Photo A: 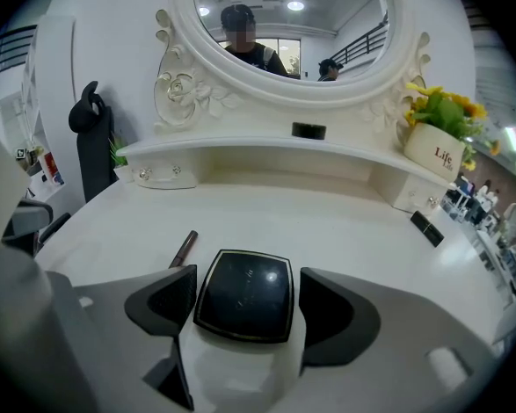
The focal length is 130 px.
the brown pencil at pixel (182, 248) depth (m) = 0.120
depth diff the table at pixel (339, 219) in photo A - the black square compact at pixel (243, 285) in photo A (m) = 0.089
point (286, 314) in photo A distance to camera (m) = 0.084
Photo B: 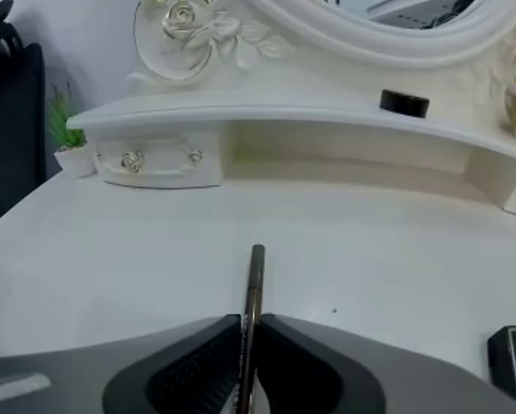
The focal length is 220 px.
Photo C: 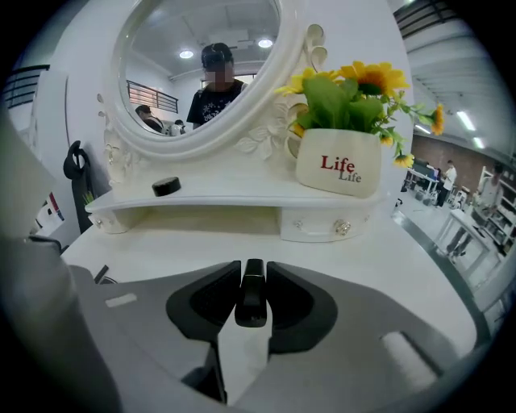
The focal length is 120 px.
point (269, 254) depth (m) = 0.179
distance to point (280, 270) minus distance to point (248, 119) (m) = -0.111
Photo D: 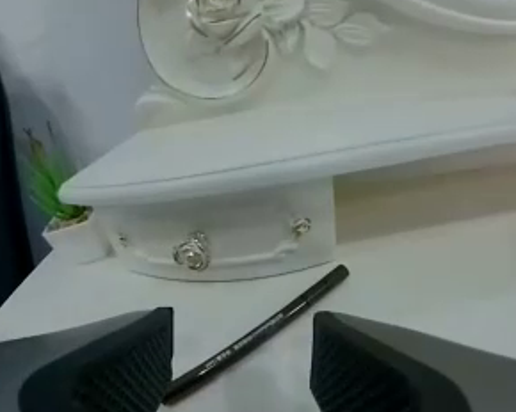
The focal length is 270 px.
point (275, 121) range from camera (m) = 0.193
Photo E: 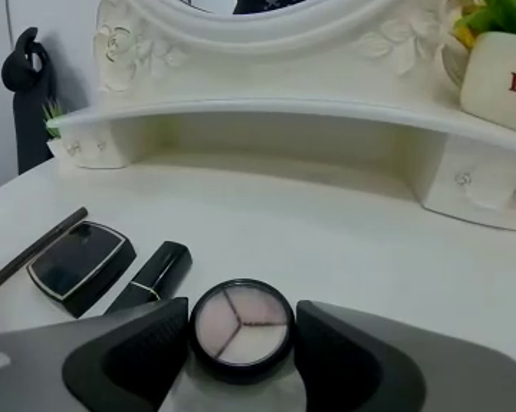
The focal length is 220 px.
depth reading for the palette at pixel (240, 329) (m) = 0.089
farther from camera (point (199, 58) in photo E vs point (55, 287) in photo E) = point (199, 58) in photo E
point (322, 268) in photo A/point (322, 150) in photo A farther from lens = point (322, 150) in photo A
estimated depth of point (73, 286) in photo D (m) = 0.209
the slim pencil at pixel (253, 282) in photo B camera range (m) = 0.136
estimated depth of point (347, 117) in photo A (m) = 0.211
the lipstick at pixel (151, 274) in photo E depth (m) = 0.110
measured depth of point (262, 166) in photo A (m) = 0.298
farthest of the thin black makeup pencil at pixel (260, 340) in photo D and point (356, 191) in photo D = point (356, 191) in photo D
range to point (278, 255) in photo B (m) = 0.162
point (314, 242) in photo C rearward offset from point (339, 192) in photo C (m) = 0.052
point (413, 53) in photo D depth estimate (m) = 0.198
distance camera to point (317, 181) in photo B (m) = 0.255
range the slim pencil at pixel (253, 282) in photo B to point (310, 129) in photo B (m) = 0.237
